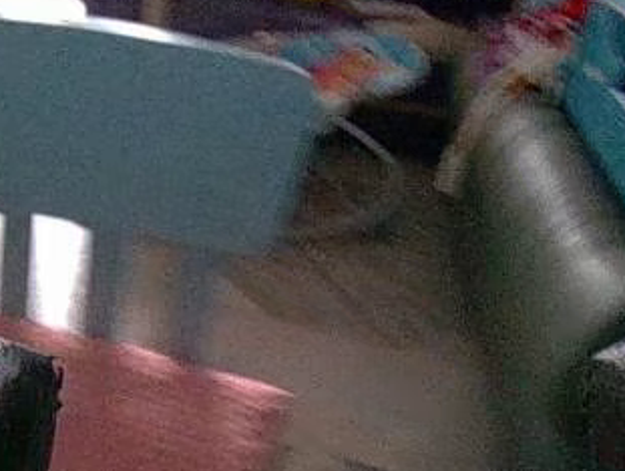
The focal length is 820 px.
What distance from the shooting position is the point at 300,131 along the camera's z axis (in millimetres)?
688

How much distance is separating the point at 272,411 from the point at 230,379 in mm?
48

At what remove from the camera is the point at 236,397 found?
2.285ft

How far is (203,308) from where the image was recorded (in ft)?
2.432

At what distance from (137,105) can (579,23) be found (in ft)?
3.045

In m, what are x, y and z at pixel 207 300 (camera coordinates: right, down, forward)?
(-0.095, 0.060, 0.741)

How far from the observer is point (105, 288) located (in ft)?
2.405

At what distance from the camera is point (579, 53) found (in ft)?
4.032

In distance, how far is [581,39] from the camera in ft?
4.046

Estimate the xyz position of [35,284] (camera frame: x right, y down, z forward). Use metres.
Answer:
(-0.255, 0.045, 0.742)

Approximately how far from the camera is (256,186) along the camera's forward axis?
0.702m

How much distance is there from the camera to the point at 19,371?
0.087 metres

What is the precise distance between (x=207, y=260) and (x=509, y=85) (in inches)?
31.61

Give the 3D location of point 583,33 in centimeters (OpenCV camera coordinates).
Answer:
(38.4, -28.4, 122.8)

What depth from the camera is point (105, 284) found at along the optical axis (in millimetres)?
733
